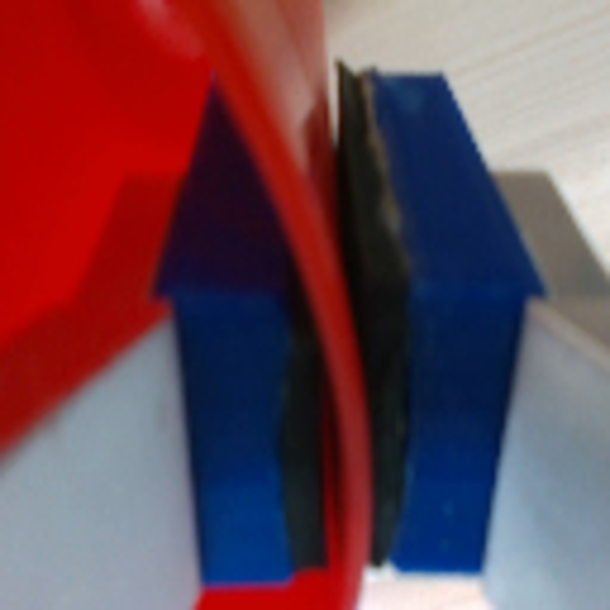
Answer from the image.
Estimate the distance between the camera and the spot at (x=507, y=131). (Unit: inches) 5.5 inches.
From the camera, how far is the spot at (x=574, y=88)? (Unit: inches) 5.3 inches.
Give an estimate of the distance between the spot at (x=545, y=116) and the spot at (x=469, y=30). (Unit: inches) 1.0 inches.
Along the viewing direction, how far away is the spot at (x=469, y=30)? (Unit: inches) 5.1 inches.
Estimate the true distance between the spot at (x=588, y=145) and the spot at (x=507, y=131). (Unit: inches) 0.8 inches.
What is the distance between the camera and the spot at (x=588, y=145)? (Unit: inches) 5.6 inches.
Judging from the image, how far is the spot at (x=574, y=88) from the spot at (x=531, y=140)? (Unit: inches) 0.5 inches.
